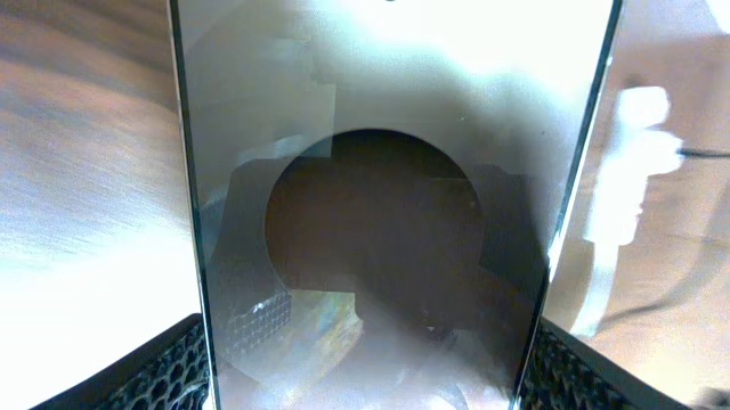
Question: I'd like the distance from the camera to point column 651, row 117. (Unit: centimetres)
Answer: Looks like 46.6 centimetres.

Question: How far into the scene is point column 118, row 327, counting from the camera? (Unit: centimetres)
Answer: Looks like 18.2 centimetres.

Question: what is the distance from camera to point column 453, row 390 minus the distance to point column 617, row 394
(Unit: centimetres)
Answer: About 3.5 centimetres further away.

Question: depth of point column 176, row 377
(Unit: centimetres)
Answer: It's 8.1 centimetres away.

